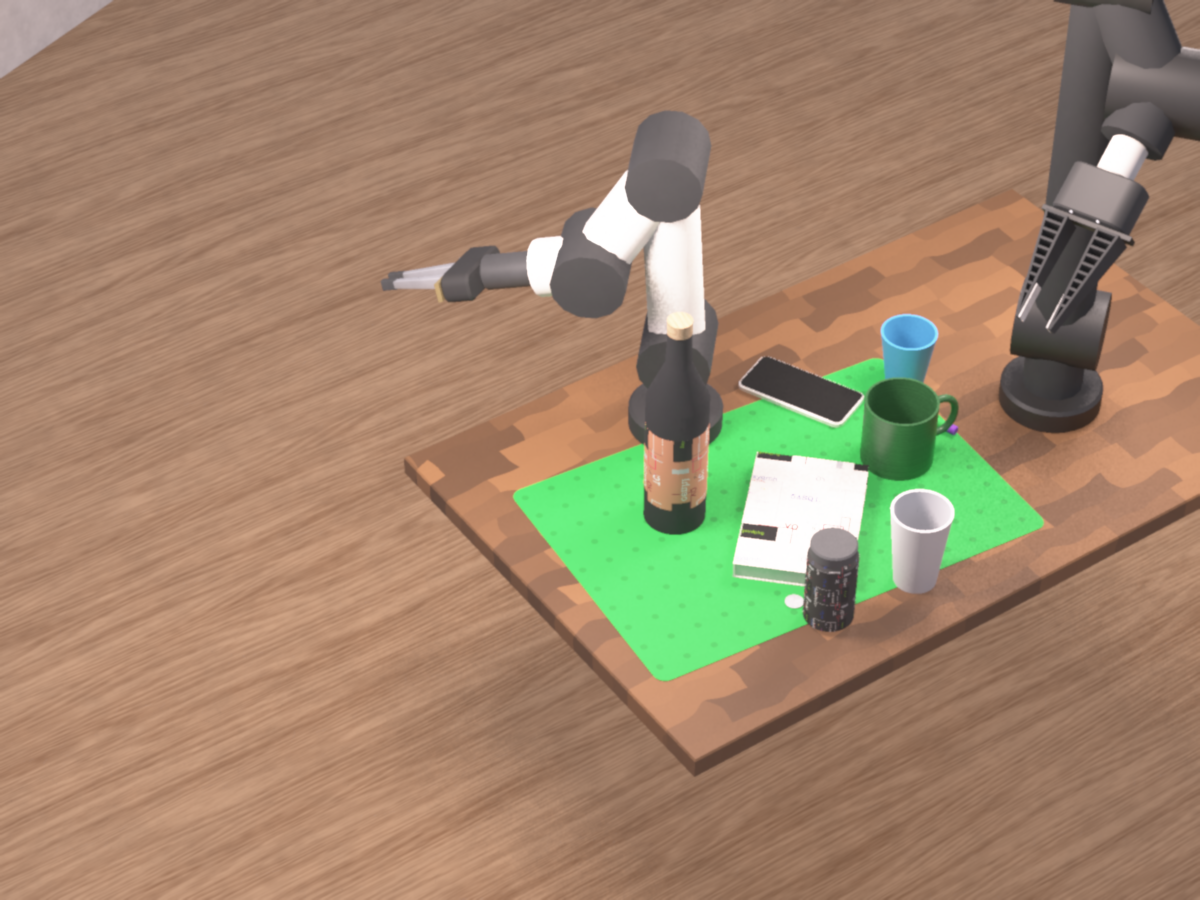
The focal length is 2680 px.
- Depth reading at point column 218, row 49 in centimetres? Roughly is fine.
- roughly 526cm
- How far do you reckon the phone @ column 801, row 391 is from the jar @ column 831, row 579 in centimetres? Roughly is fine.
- roughly 43cm
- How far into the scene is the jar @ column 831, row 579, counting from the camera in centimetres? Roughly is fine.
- roughly 304cm
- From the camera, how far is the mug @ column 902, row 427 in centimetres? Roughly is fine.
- roughly 324cm
